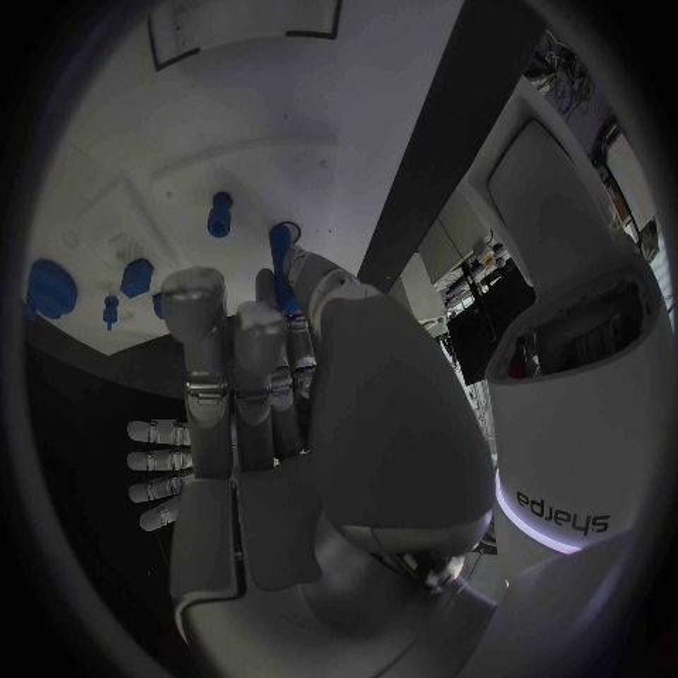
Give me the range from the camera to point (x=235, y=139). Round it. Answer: 3 in
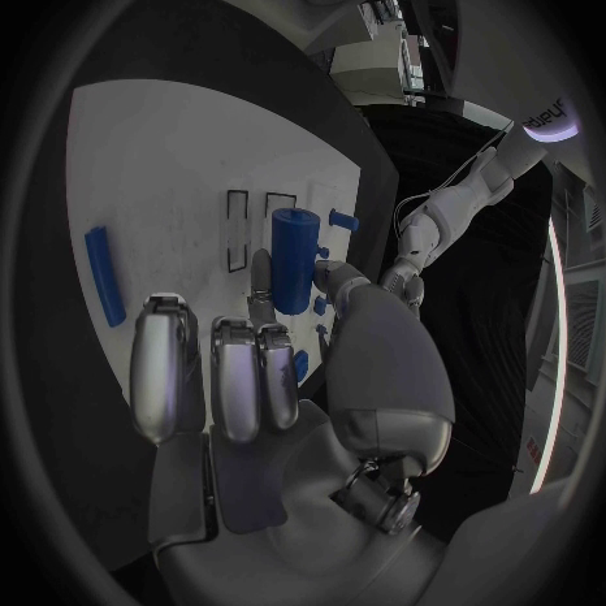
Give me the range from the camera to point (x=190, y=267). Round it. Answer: 5 in
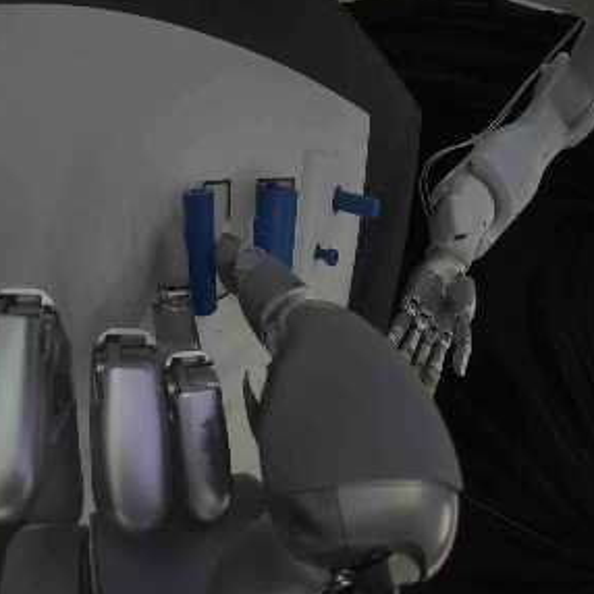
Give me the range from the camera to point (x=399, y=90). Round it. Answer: 17 in
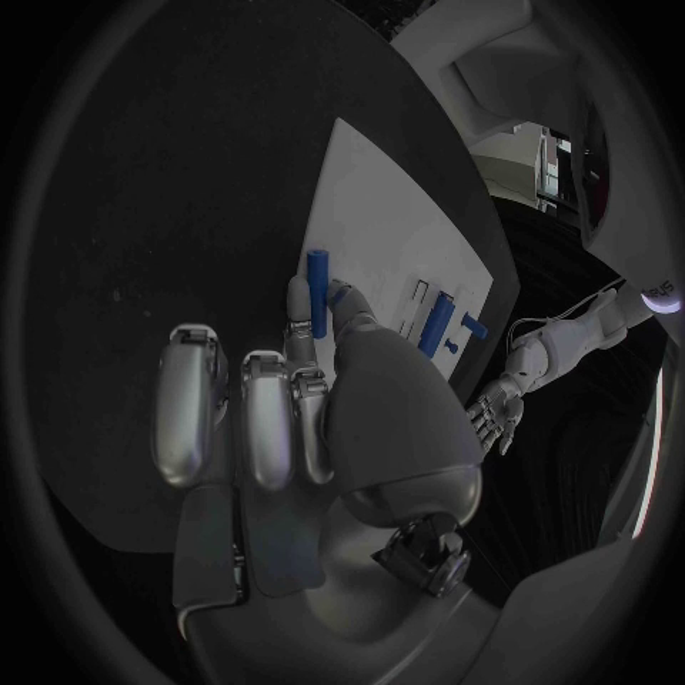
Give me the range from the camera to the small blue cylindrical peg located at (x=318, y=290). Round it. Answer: 5 in
